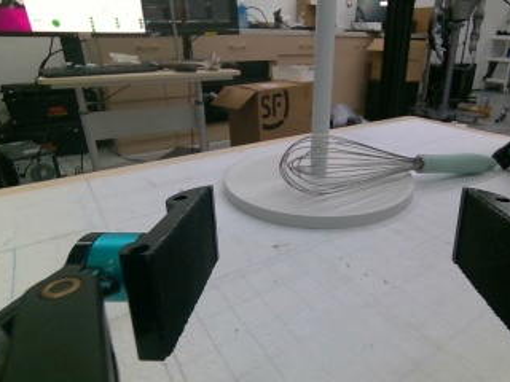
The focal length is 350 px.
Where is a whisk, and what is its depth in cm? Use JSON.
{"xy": [329, 164], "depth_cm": 42.1}
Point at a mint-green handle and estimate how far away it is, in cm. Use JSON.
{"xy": [445, 163], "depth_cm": 40.6}
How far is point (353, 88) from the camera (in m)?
3.264
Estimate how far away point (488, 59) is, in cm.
474.6
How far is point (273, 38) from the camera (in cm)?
272.8
